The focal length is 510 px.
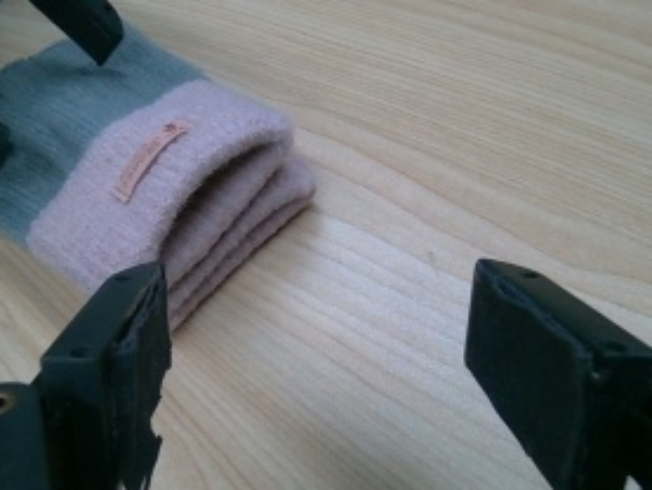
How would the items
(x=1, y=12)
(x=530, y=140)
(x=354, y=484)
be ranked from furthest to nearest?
(x=1, y=12)
(x=530, y=140)
(x=354, y=484)

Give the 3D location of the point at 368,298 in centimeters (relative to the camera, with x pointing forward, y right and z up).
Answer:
(16.4, 1.3, -1.7)

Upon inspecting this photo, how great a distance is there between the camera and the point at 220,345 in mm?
157

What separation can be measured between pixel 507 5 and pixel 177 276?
19.3cm

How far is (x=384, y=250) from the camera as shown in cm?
17.3

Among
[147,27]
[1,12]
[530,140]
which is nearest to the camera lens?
[530,140]

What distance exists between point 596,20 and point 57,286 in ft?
0.794

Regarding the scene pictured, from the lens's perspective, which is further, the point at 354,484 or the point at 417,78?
the point at 417,78

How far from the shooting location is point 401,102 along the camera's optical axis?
211 millimetres

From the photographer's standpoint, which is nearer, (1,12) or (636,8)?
(636,8)

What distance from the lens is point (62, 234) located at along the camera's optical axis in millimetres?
145

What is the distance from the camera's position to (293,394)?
14.8 centimetres

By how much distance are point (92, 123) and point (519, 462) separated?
0.175 m

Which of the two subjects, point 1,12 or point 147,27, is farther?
point 1,12

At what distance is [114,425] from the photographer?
0.215ft

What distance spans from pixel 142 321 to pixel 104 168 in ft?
0.304

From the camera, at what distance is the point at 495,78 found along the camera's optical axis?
21.4cm

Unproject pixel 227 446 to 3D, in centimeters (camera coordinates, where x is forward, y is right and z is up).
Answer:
(14.0, -2.8, -5.7)

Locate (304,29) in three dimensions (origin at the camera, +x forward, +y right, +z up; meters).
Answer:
(0.243, -0.011, 0.101)

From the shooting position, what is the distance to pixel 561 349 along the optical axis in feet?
0.242

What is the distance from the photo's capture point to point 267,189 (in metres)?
0.166

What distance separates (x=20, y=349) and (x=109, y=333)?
117 millimetres

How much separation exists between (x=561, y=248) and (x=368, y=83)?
102mm
